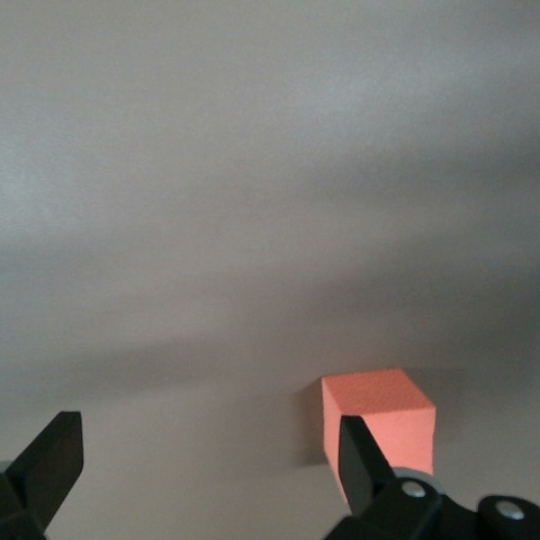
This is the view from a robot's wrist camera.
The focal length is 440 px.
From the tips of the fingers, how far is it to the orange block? 156 mm
